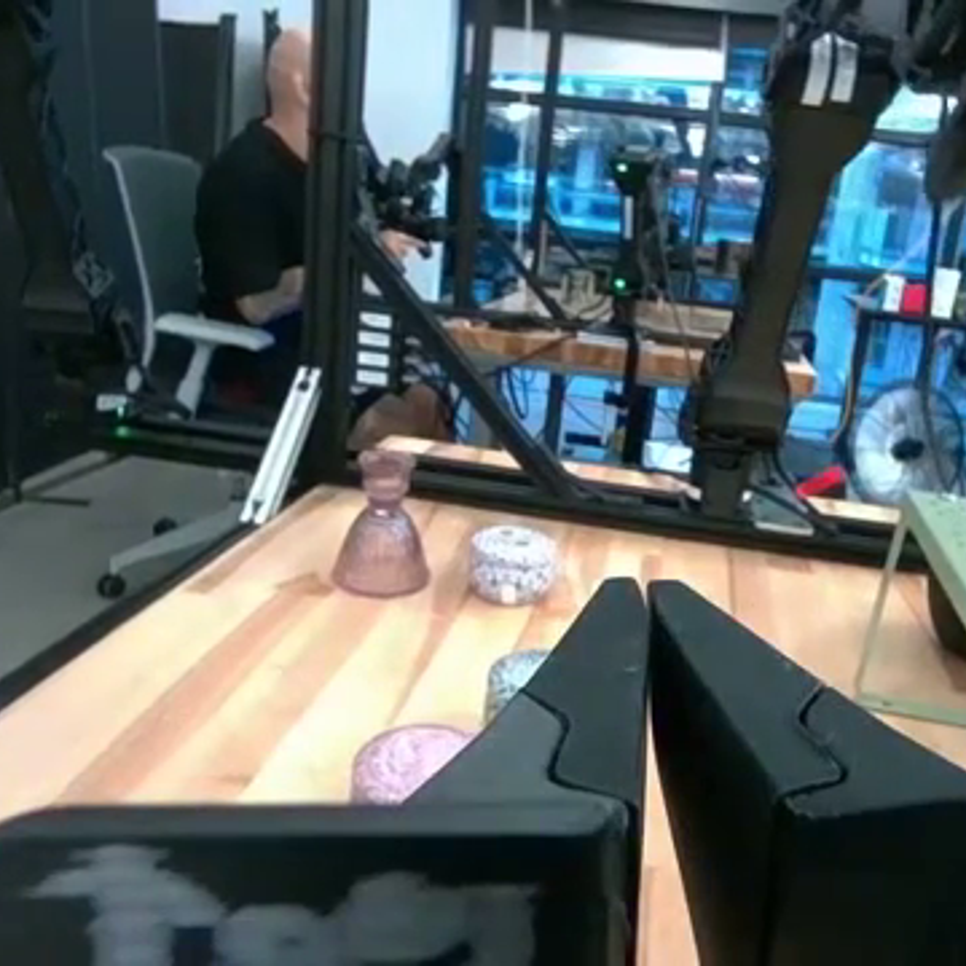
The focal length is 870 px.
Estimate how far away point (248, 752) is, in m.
0.422
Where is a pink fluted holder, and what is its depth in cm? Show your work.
Location: (382, 559)
Endpoints: (381, 452), (381, 597)
Apparent size = 597 - 452 = 145 px
True size ≈ 9.9 cm
Depth = focal length · true size / apparent size = 870 · 9.9 / 145 = 59.4 cm
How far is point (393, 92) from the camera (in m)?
3.376
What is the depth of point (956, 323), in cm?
355.7
